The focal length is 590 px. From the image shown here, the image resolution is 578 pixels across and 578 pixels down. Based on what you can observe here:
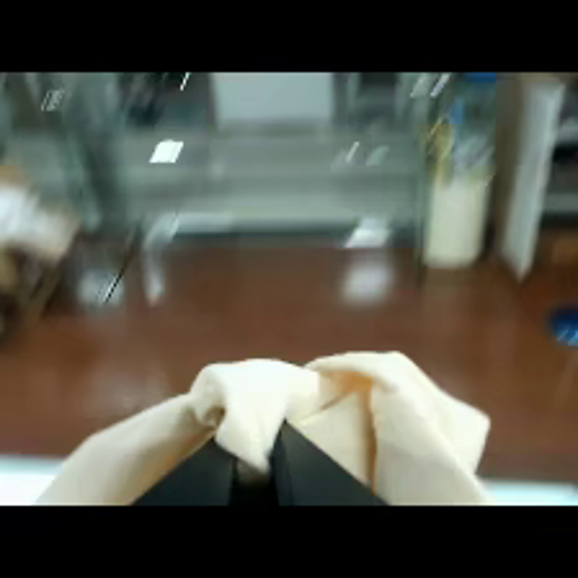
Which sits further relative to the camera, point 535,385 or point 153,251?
point 153,251

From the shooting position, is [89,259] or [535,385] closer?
[535,385]

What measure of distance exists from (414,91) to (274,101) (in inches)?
9.33

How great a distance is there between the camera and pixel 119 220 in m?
1.144

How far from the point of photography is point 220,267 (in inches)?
43.09

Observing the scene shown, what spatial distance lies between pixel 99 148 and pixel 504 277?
2.438ft

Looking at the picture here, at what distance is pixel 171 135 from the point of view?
3.504 feet

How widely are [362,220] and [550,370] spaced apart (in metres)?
0.450

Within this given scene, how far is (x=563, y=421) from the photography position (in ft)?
2.448

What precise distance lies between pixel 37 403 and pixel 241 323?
1.079 ft

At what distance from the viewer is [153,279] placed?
107.3 cm

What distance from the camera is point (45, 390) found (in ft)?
2.805

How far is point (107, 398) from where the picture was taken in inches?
32.86

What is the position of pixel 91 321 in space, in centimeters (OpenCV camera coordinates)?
(-26.5, 0.0, 98.2)

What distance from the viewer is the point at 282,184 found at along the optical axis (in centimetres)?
110.8

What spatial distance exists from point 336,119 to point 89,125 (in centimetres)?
43.2

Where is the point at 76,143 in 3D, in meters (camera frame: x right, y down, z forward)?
(-0.308, -0.313, 1.042)

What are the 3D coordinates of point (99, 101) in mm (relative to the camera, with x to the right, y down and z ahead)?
(-259, -376, 1014)

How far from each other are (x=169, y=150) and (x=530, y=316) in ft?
2.220

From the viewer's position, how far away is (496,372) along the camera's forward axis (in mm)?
824
